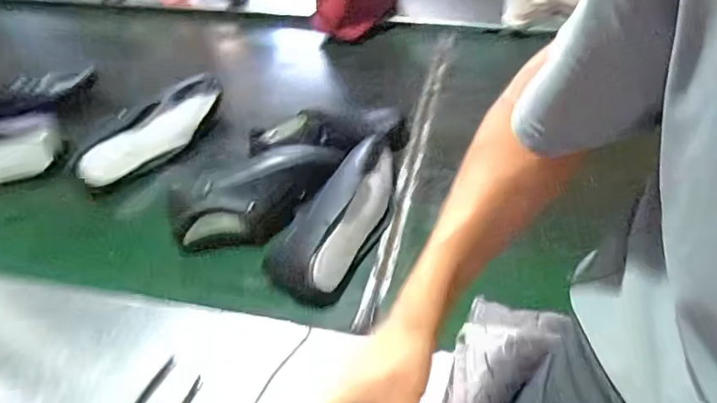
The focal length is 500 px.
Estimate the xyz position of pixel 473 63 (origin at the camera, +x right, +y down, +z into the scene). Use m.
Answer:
(0.253, -0.302, 1.042)

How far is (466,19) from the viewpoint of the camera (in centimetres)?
113.4

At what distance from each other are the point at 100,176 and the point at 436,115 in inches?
23.37

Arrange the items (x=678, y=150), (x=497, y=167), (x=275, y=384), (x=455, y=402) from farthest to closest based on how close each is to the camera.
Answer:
(x=275, y=384) > (x=455, y=402) > (x=497, y=167) > (x=678, y=150)

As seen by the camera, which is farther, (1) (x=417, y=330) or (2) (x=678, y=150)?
(1) (x=417, y=330)

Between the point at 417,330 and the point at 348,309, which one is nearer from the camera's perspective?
the point at 417,330

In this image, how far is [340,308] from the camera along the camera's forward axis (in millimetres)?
716

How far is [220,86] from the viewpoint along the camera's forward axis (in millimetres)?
986

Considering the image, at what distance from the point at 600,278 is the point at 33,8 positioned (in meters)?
1.65

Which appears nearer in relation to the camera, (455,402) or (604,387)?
(604,387)

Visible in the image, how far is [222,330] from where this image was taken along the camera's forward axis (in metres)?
0.69

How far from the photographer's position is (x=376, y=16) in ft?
3.70

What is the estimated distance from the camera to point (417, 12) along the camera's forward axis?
46.10 inches

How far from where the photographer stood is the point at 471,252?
15.36 inches

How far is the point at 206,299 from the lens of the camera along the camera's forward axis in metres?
0.77

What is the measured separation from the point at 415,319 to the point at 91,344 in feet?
1.77

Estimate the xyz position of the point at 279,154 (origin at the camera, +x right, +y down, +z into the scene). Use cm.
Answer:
(-12.1, -7.6, 80.3)

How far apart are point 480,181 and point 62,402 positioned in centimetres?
59.7

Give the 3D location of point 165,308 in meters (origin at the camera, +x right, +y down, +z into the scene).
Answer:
(-0.260, 0.143, 0.744)

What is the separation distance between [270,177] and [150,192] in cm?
28.2

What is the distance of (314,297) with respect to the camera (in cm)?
71.1

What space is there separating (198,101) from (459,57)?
54.4 cm

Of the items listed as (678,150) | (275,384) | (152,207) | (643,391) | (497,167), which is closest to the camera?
(678,150)
